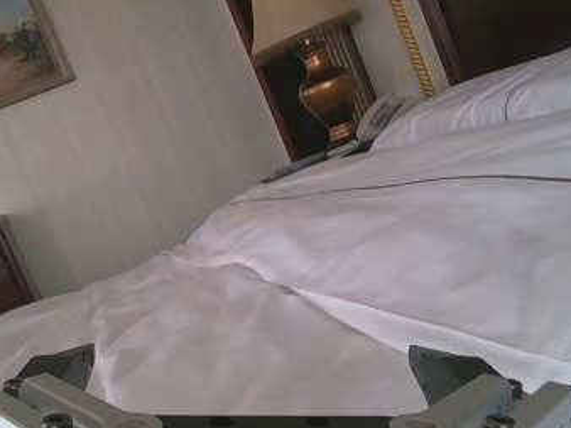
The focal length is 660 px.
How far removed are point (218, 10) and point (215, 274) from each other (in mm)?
2962

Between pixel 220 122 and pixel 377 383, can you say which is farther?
pixel 220 122

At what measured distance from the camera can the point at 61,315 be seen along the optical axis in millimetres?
1256

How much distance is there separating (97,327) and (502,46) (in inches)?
54.01

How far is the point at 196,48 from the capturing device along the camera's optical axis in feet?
11.808

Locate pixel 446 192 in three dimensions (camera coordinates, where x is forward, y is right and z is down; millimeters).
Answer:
(659, 155, -21)

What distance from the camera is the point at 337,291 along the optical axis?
2.047ft

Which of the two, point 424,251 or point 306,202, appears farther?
point 306,202

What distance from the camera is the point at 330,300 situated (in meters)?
0.633

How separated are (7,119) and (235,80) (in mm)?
1239

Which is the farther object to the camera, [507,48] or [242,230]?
[507,48]

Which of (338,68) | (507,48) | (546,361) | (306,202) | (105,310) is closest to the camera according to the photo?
(546,361)

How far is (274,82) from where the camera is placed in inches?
142.59

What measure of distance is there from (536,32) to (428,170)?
1130 millimetres

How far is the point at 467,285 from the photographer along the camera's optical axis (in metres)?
0.471

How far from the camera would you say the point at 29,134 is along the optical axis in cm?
332.0

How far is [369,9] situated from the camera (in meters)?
2.430

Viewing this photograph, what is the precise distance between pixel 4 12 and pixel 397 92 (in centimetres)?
208.3

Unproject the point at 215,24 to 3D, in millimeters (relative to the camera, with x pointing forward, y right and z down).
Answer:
(3629, -390, -1044)

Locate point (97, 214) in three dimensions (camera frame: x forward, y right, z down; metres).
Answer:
(3.443, -1.000, 0.002)

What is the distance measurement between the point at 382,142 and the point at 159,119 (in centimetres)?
204.7

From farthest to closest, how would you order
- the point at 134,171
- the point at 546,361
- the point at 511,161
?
the point at 134,171, the point at 511,161, the point at 546,361

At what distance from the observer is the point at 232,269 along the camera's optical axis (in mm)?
920
